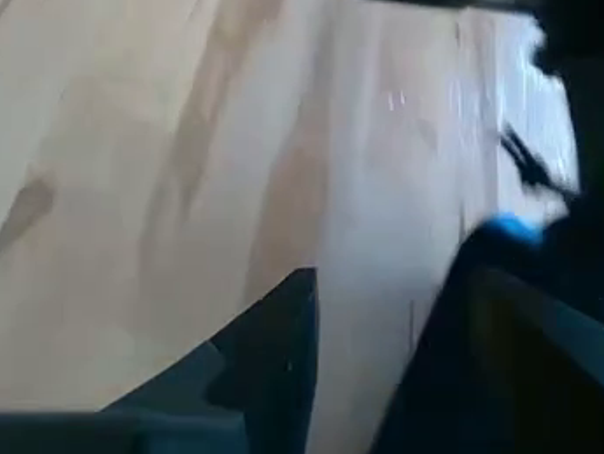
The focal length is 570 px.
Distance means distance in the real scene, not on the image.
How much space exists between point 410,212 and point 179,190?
116 mm

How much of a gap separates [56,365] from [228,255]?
0.237ft

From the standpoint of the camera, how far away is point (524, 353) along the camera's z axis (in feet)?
0.26

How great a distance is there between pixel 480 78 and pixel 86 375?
284mm

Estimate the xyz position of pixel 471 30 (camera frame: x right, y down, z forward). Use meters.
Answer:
(0.115, -0.132, 0.368)

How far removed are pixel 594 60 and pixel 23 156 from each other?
0.634 feet

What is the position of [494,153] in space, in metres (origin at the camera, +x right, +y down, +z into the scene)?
(0.116, -0.044, 0.331)

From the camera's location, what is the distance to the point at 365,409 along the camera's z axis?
0.765 ft

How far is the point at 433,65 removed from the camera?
13.29 inches

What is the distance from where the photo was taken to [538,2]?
0.503 ft

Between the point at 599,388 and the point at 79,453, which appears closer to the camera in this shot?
the point at 79,453

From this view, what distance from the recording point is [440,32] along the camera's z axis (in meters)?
0.35

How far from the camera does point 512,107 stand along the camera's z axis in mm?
357

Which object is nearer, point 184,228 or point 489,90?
point 184,228

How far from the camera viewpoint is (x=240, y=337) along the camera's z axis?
0.08m

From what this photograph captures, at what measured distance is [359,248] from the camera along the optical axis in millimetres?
262

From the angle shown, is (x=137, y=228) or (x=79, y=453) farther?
(x=137, y=228)

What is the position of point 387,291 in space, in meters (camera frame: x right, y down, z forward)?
(0.040, 0.029, 0.260)

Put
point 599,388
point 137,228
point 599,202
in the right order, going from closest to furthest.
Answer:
point 599,388
point 599,202
point 137,228

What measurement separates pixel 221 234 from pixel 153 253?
0.094 ft

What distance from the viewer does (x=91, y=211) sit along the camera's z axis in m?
0.21

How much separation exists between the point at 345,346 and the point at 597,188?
0.392ft

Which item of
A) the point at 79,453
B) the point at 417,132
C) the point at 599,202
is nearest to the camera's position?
the point at 79,453
